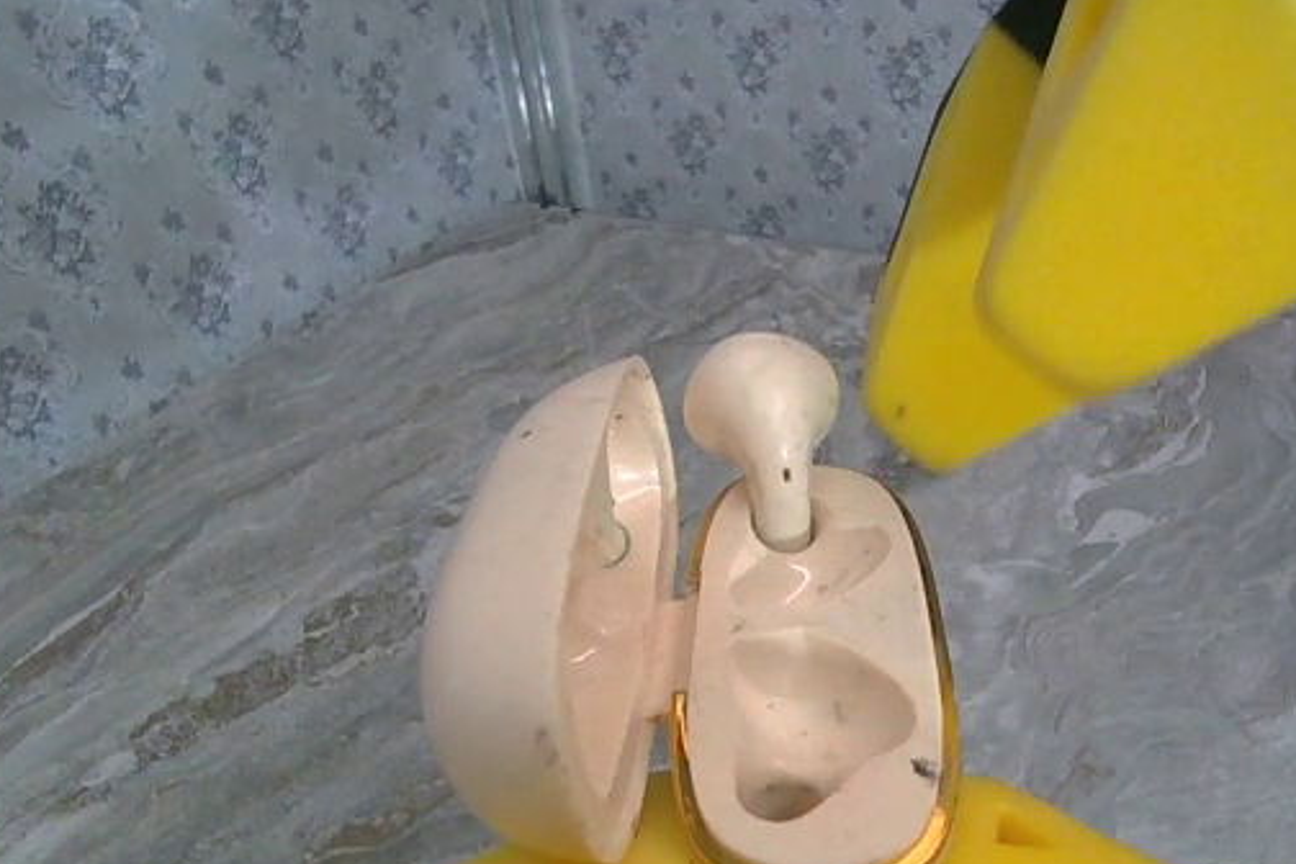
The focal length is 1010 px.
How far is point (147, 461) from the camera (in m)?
0.506
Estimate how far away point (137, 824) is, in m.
0.336
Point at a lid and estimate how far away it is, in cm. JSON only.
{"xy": [543, 705], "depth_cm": 6.6}
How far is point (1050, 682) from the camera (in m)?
0.374
